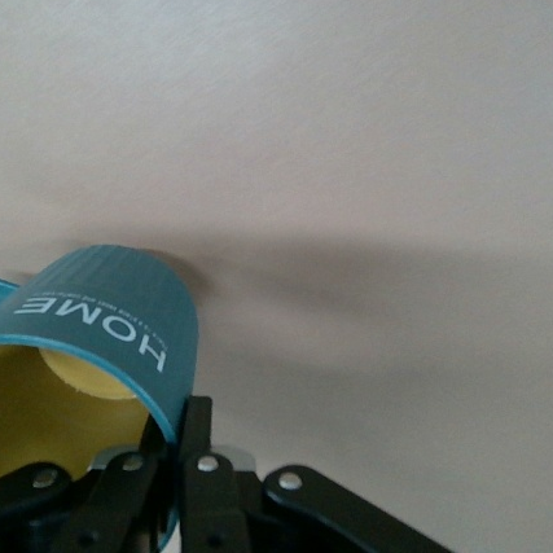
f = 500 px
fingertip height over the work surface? 0.085 m.
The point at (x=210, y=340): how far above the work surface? 0.000 m.
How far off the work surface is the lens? 0.229 m.
